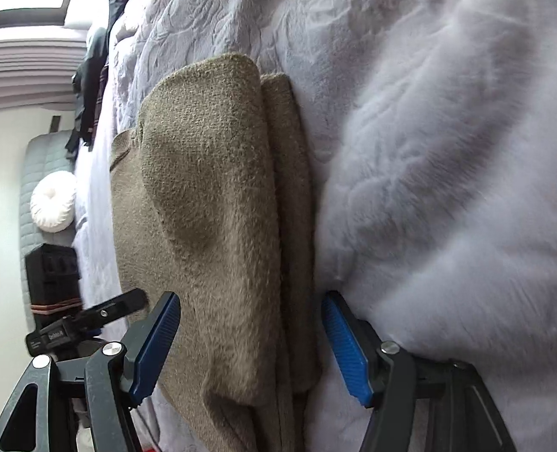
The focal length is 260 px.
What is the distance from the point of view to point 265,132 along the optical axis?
104 mm

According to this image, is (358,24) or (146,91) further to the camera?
(146,91)

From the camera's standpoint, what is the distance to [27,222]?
1.03 metres

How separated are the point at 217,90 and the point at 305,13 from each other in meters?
0.05

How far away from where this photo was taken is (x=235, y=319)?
0.10 m

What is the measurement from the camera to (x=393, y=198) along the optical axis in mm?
72

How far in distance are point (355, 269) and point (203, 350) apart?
0.325 ft

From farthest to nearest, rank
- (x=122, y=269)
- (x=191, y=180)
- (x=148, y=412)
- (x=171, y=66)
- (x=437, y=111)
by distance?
(x=148, y=412)
(x=122, y=269)
(x=171, y=66)
(x=191, y=180)
(x=437, y=111)

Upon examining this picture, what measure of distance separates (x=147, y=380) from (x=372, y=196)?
3.66 inches

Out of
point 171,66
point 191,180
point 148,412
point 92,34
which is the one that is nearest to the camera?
point 191,180

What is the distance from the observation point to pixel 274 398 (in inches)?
4.13

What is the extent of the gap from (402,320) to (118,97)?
0.52 metres

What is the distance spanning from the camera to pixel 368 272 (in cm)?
8.4

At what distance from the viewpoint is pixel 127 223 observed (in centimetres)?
20.6

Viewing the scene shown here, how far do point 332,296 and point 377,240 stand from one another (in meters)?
0.03

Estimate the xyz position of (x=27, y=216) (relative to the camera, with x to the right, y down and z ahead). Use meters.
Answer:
(-1.504, -0.064, 1.035)

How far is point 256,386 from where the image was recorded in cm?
9.8

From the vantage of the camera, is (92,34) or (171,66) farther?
(92,34)

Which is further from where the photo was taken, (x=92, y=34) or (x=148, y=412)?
(x=92, y=34)

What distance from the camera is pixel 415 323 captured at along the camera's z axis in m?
0.07

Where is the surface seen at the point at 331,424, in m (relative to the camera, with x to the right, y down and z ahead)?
(0.028, 0.093, 0.096)

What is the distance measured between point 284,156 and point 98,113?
2.576ft

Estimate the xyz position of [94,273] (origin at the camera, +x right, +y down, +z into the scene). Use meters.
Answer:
(-0.566, 0.148, 0.656)
